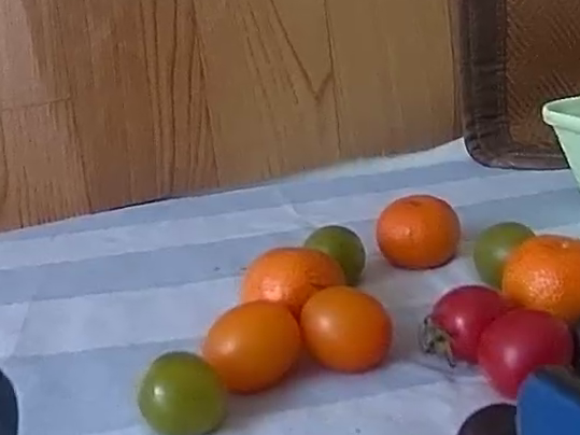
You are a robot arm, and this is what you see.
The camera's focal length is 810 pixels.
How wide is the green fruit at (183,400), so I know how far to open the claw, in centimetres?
2.8 cm.

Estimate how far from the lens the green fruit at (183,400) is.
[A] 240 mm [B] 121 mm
A

